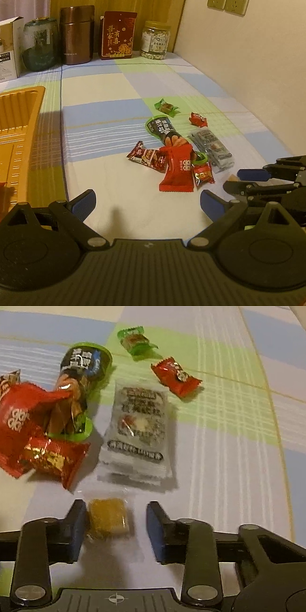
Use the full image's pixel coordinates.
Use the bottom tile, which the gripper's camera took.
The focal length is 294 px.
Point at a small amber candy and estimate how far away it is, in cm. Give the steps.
Position in the image: (108, 516)
Endpoints: (108, 498), (110, 538)
Apparent size = √((110 − 108)² + (538 − 498)²) = 40 px
Actual size ≈ 2.3 cm
Distance from the camera = focal length × actual size / apparent size = 294 × 2.3 / 40 = 16.9 cm
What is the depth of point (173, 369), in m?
0.245
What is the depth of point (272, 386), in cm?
27.1
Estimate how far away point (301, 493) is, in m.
0.185
